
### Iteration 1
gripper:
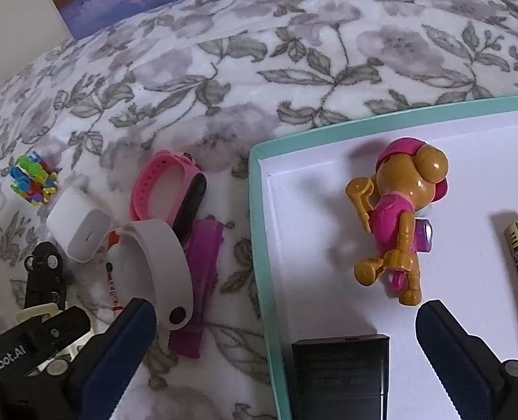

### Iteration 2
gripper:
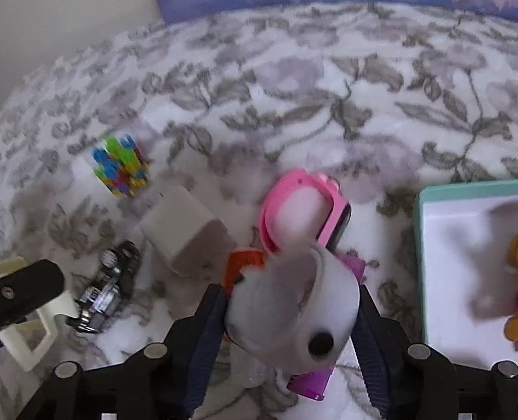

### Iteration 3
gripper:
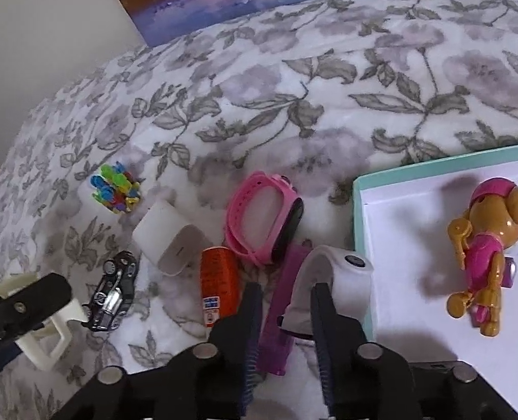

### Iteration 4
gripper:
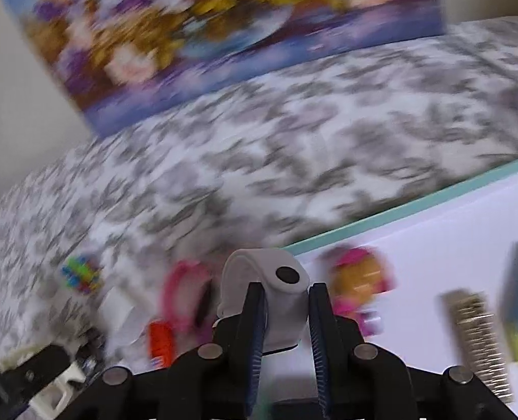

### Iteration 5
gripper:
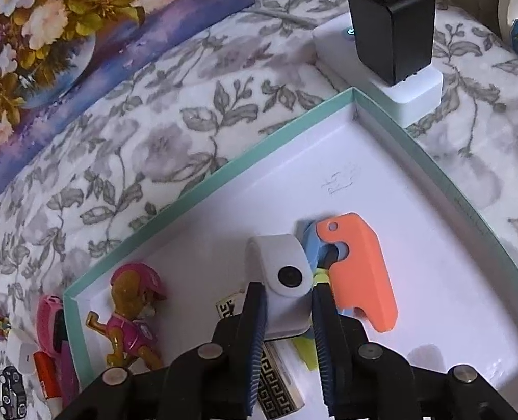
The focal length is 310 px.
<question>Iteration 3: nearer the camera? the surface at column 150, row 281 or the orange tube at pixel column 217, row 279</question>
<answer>That would be the orange tube at pixel column 217, row 279.</answer>
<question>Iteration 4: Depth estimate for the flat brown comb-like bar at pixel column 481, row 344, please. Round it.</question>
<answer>Estimated at 6 inches.</answer>
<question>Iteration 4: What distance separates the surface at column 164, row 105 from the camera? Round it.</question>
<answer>Its depth is about 18 inches.</answer>
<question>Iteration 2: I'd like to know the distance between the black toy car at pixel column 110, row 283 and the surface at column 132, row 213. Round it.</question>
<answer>3 inches or so.</answer>
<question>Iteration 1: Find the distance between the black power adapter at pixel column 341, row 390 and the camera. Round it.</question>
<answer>Roughly 4 inches.</answer>
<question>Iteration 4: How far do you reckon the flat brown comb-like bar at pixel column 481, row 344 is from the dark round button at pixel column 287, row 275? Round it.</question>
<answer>Roughly 6 inches in a straight line.</answer>
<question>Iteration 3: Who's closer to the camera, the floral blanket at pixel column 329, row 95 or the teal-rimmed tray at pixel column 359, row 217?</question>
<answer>The closer one is the teal-rimmed tray.</answer>
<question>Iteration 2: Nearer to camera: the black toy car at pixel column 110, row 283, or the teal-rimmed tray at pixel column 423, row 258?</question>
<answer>The closer one is the teal-rimmed tray.</answer>
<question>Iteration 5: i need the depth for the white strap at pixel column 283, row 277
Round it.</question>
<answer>The depth is 5 inches.</answer>
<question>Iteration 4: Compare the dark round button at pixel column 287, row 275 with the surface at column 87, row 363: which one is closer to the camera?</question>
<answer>Closer: the dark round button at pixel column 287, row 275</answer>
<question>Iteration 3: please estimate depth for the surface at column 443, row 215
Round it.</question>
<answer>The surface at column 443, row 215 sits about 7 inches away.</answer>
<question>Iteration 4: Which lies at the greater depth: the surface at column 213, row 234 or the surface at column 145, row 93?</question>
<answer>The surface at column 145, row 93 is further.</answer>
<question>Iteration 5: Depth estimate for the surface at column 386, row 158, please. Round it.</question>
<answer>The surface at column 386, row 158 sits about 8 inches away.</answer>
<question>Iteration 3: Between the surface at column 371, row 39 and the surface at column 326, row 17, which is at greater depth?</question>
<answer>Farther: the surface at column 326, row 17</answer>
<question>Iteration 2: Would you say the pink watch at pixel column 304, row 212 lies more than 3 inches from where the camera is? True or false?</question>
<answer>True</answer>
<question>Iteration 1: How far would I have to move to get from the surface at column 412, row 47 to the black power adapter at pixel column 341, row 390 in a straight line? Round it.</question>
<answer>They're about 10 inches apart.</answer>
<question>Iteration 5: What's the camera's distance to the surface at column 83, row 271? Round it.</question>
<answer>11 inches or so.</answer>
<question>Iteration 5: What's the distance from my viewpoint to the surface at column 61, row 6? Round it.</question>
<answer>11 inches.</answer>
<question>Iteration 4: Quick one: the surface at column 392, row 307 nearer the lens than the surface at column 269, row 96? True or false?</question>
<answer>True</answer>
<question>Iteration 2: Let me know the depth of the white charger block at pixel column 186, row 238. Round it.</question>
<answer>The white charger block at pixel column 186, row 238 sits about 7 inches away.</answer>
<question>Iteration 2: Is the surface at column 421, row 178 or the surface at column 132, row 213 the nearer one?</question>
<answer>The surface at column 421, row 178, it seems.</answer>
